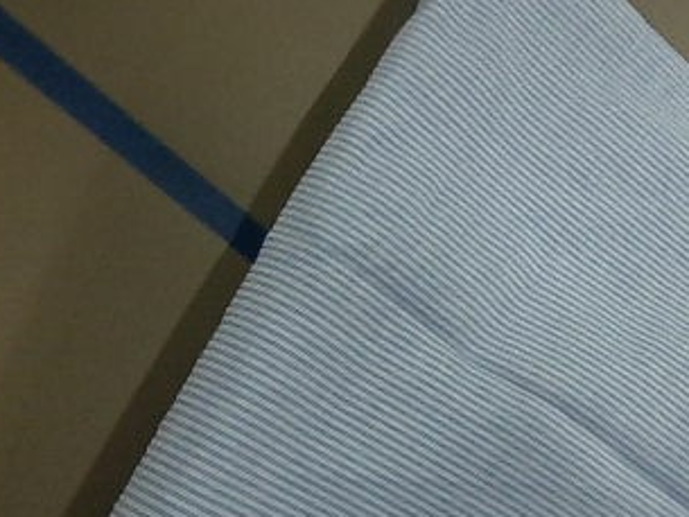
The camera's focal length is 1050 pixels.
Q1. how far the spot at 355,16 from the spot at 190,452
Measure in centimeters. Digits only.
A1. 13.4

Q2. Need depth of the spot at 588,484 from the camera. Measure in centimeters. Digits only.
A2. 34.4

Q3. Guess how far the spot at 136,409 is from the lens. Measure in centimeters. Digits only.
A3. 28.8

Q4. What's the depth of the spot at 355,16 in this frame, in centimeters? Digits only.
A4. 31.5

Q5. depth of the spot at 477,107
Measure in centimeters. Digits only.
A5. 32.4

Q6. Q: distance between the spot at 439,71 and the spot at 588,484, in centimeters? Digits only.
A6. 14.4

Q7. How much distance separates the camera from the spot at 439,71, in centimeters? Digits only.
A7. 31.9

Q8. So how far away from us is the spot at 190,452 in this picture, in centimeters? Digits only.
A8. 29.2

